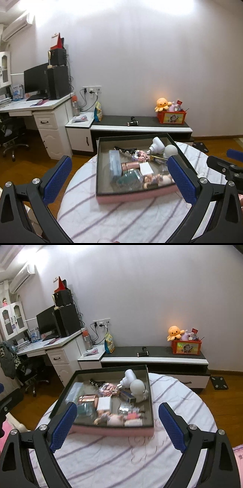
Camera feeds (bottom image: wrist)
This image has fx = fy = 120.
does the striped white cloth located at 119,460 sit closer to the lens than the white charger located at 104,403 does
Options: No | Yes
Yes

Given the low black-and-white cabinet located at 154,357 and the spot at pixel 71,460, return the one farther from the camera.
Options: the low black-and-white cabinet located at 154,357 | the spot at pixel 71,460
the low black-and-white cabinet located at 154,357

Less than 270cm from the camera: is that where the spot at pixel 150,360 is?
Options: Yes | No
Yes

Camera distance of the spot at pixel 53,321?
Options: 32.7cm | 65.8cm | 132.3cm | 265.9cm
132.3cm

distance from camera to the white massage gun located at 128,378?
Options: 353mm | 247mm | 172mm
353mm

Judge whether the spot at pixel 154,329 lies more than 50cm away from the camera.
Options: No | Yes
Yes

